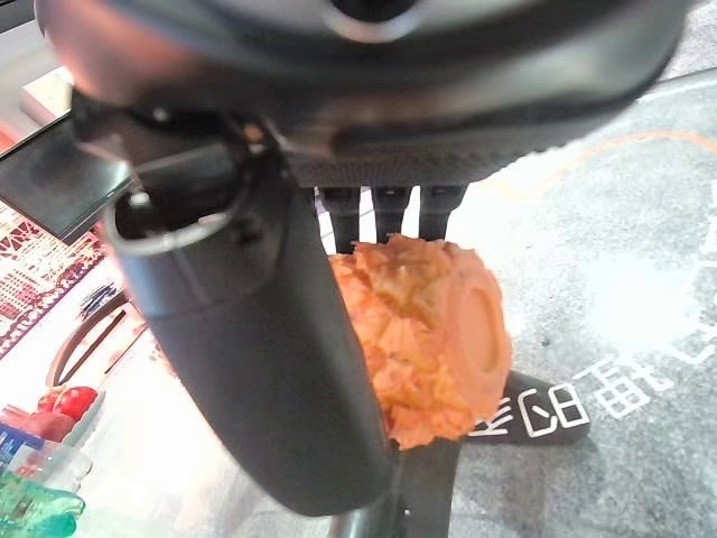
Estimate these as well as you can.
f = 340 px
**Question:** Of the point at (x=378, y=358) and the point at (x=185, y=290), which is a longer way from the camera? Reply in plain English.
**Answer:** As for the point at (x=378, y=358) and the point at (x=185, y=290), the farther away is the point at (x=378, y=358).

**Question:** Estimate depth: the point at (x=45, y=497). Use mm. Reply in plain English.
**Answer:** The point at (x=45, y=497) sits 341 millimeters from the camera.

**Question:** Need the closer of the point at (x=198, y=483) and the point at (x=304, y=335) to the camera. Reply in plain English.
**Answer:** Between the point at (x=198, y=483) and the point at (x=304, y=335), the one closer to the camera is the point at (x=304, y=335).

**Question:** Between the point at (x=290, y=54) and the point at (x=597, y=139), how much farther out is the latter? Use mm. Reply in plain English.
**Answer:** The point at (x=597, y=139) is farther from the camera than the point at (x=290, y=54) by 174 millimeters.

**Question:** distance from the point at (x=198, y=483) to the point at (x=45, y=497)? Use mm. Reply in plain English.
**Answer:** Straight-line distance, the point at (x=198, y=483) to the point at (x=45, y=497): 208 millimeters.

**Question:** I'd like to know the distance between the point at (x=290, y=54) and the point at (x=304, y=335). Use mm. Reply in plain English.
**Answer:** The distance separating the point at (x=290, y=54) and the point at (x=304, y=335) is roughly 40 millimeters.

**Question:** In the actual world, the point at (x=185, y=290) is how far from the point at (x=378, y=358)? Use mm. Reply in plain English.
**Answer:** The straight-line distance between the point at (x=185, y=290) and the point at (x=378, y=358) is 64 millimeters.

